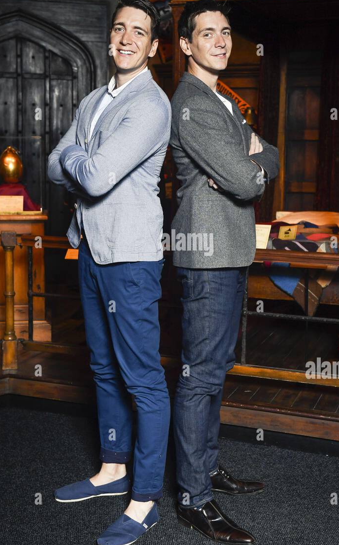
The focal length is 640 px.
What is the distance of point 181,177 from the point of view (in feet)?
8.20

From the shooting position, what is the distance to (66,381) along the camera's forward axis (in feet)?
12.6

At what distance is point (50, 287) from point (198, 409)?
4616 millimetres

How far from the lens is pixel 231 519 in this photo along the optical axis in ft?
8.59

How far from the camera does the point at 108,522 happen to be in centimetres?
261

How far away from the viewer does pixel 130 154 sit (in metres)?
2.24

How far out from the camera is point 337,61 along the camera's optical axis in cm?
590

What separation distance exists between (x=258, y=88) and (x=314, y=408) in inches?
139

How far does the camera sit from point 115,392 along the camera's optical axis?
2684mm

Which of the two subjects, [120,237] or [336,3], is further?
[336,3]

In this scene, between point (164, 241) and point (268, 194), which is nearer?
point (164, 241)

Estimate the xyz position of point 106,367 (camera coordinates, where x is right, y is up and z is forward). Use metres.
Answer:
(-0.26, -0.39, 2.66)

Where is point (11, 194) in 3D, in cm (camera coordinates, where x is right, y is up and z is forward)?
(-117, 58, 480)

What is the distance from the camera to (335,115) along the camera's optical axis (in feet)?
19.3

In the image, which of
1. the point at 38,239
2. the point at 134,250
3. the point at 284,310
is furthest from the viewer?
the point at 284,310

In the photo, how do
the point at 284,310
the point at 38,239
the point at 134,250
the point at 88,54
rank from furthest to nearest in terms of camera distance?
the point at 88,54
the point at 284,310
the point at 38,239
the point at 134,250

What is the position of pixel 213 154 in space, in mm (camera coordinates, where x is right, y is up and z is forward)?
(157, 420, 2293)

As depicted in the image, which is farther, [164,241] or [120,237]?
[164,241]

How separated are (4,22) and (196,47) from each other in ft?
16.2

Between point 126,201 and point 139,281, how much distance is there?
0.97 feet

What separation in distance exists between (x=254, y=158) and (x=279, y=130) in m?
4.11

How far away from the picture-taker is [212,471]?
2.86m

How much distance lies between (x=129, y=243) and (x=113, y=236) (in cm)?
7
